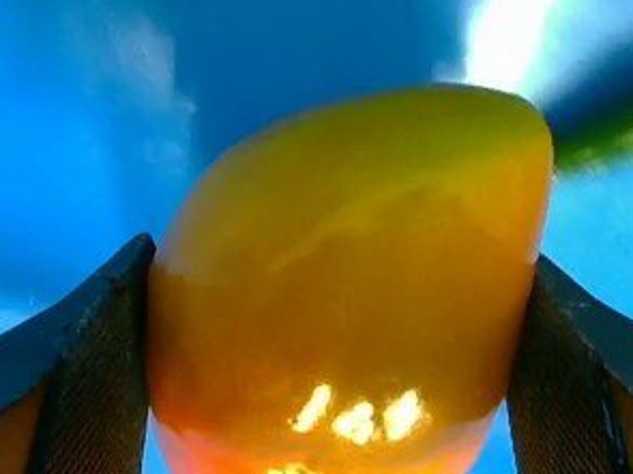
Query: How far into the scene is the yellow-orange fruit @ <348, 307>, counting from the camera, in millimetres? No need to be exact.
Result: 112mm
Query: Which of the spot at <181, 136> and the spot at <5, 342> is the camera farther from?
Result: the spot at <181, 136>
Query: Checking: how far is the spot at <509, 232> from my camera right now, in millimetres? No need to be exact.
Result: 119mm
